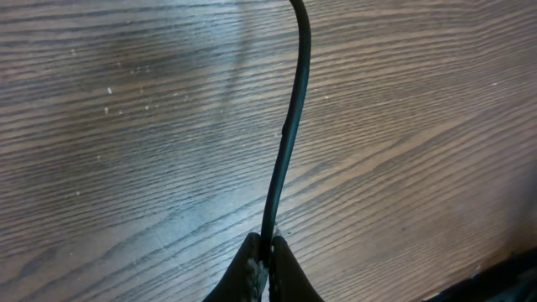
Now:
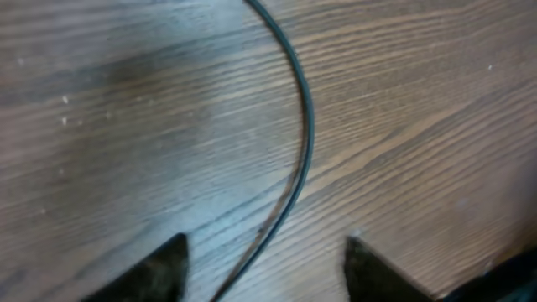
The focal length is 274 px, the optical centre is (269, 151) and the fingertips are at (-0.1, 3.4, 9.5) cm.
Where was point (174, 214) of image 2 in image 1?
[197, 203]
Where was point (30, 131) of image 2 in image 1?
[76, 117]
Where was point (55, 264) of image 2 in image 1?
[85, 243]
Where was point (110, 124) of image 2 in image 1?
[146, 116]
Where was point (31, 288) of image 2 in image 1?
[61, 266]
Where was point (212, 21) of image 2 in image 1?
[248, 26]
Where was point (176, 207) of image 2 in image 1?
[200, 197]
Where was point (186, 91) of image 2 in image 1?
[219, 90]
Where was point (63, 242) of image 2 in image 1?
[93, 223]
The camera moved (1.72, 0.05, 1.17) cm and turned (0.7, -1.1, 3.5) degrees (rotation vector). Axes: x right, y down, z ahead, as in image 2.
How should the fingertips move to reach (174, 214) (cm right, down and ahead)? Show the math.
Match in image 1: (197, 203)
Lens distortion: small
With the camera's turn undone = (197, 203) rotated by (-0.7, 1.1, -3.5) degrees = (206, 210)
Shift in x = 206 − 174 = 32 px
Pixels from centre = 206 − 269 = -63 px
Depth = (focal length × move right − pixels from centre × move ahead) / shift = (274 × 1.72 − (-63) × 1.17) / 32 = (471.28 − (-73.71)) / 32 = 544.99 / 32 = 17.0 cm
Right of the camera = (x − centre x) × depth / focal length = (174 − 269) × 17.0 / 274 = -5.9 cm
Down from the camera = (y − centre y) × depth / focal length = (214 − 151) × 17.0 / 274 = 3.9 cm
From the fingertips = (right, down, depth) − fingertips = (-5.9, 3.9, 17.0) − (-0.1, 3.4, 9.5) = (-5.8, 0.5, 7.5) cm
Between the fingers? no
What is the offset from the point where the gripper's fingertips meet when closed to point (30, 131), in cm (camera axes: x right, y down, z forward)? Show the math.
Match in image 1: (76, 117)
Lens distortion: small
With the camera's turn undone = (76, 117) rotated by (-0.7, 1.1, -3.5) degrees = (82, 132)
Shift in x = 82 − 30 = 52 px
Pixels from centre = 82 − 269 = -187 px
Depth = (focal length × move right − pixels from centre × move ahead) / shift = (274 × 1.72 − (-187) × 1.17) / 52 = (471.28 − (-218.79)) / 52 = 690.07 / 52 = 13.3 cm
Right of the camera ≈ -11.8 cm
Down from the camera ≈ -1.0 cm
From the fingertips = (right, down, depth) − fingertips = (-11.8, -1.0, 13.3) − (-0.1, 3.4, 9.5) = (-11.7, -4.4, 3.8) cm
Between the fingers? no
